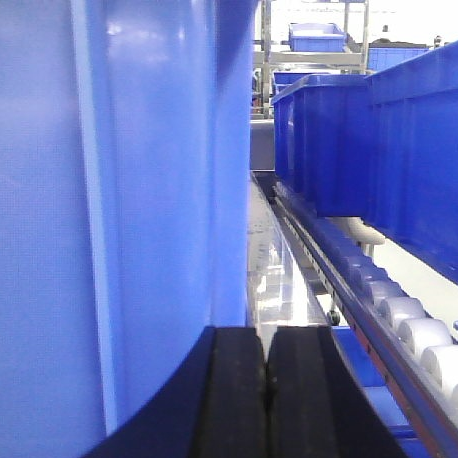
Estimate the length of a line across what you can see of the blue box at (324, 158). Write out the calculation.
True span ≈ 16.6 cm
Edges: (320, 75), (328, 215)
Span in pixels = √((328 − 320)² + (215 − 75)²) = 140 px
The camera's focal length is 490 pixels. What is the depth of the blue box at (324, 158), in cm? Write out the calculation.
Depth = focal length × true span / span in pixels = 490 × 16.6 / 140 = 58.1 cm
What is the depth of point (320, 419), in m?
0.078
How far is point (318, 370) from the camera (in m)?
0.091
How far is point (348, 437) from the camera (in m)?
0.073
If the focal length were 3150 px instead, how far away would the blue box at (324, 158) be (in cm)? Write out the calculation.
Depth = focal length × true span / span in pixels = 3150 × 16.6 / 140 = 373.5 cm
